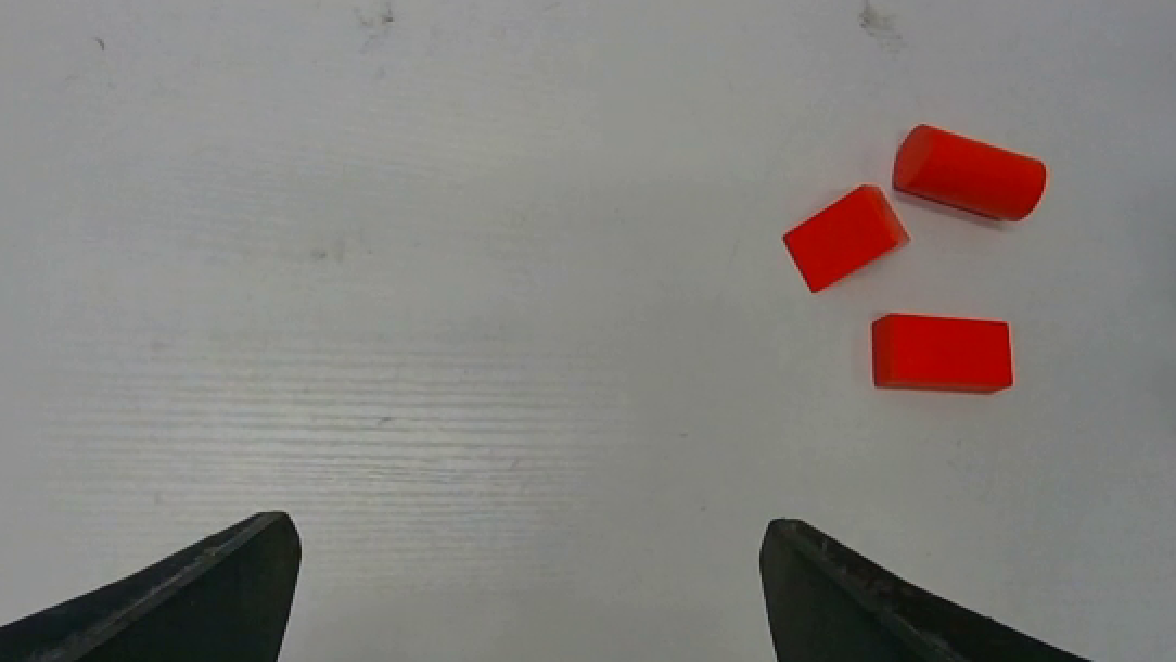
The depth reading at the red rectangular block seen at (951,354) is 30.9 centimeters.
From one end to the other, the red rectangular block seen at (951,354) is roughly 5.3 centimeters.
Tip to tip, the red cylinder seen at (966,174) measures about 5.5 centimeters.
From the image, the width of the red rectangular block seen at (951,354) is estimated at 2.7 centimeters.
